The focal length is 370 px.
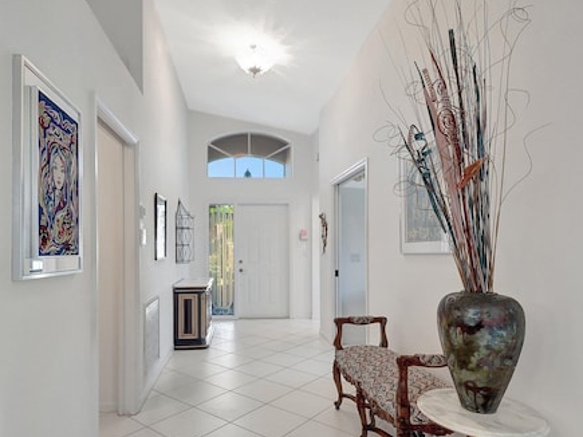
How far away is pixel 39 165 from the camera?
4.46 ft

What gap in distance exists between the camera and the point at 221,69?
4830 millimetres

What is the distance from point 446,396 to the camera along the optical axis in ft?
5.25

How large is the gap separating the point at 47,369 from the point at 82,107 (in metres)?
1.29

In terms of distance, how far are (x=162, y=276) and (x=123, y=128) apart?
1.87m

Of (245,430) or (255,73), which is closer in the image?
(245,430)

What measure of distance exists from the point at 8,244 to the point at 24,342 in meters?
0.37

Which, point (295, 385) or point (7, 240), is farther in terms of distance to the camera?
point (295, 385)

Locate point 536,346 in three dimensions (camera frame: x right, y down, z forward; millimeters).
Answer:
(1055, 561, 1638)

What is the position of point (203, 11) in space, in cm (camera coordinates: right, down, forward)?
(-86, -196, 361)

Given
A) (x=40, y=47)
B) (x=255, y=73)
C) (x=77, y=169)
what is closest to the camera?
(x=40, y=47)

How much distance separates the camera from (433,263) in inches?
97.0

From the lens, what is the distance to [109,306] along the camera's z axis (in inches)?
109

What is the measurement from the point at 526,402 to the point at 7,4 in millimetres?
2584

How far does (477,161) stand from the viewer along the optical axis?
1398mm

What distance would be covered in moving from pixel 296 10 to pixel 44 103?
8.43ft

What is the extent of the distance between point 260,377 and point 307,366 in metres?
0.62

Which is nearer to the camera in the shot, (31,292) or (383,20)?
(31,292)

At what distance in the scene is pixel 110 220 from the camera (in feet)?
9.22

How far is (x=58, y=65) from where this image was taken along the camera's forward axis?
1.60m

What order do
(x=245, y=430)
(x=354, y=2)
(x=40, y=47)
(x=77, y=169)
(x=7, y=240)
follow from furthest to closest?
(x=354, y=2) → (x=245, y=430) → (x=77, y=169) → (x=40, y=47) → (x=7, y=240)

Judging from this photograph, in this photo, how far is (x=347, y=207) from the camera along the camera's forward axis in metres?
4.93

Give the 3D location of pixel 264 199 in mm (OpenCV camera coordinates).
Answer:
(-520, -336, 6758)
